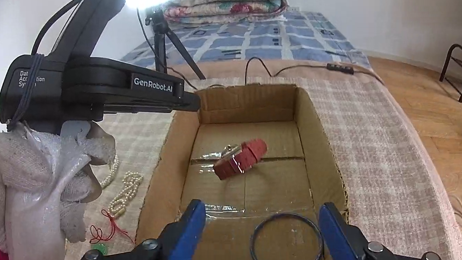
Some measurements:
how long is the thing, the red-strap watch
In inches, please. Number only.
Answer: 2.7
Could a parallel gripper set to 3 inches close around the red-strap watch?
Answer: Yes.
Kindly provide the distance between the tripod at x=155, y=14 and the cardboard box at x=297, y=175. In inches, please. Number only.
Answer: 15.2
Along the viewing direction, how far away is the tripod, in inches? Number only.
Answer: 12.5
